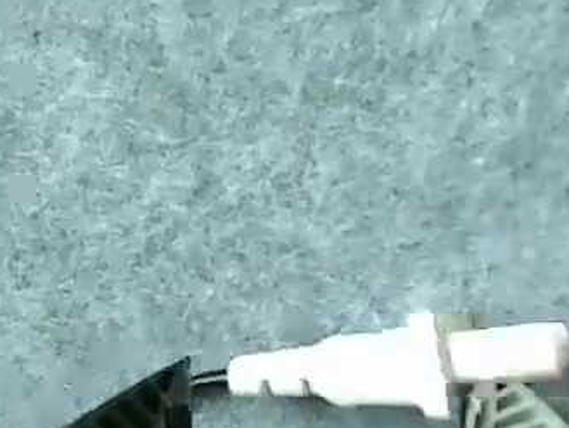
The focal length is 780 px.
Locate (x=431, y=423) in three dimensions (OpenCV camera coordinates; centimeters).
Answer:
(2.1, 3.0, 11.2)

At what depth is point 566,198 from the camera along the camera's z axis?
9.9cm

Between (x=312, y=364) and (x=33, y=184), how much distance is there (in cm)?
4.8

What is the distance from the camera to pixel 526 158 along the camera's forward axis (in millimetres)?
98

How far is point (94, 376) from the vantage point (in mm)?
121

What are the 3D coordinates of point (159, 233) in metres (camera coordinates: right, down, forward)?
(-0.018, 0.003, 0.111)

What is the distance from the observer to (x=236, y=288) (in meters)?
0.112

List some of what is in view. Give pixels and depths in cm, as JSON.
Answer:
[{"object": "white plug", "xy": [369, 364], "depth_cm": 10.8}]

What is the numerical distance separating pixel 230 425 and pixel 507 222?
2.03 inches

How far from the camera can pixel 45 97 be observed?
108 mm

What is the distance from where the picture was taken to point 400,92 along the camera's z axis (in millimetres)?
99

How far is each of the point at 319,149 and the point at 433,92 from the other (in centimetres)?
1.6

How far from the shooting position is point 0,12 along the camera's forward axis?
0.345 ft

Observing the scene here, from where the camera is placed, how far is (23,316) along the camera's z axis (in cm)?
12.0
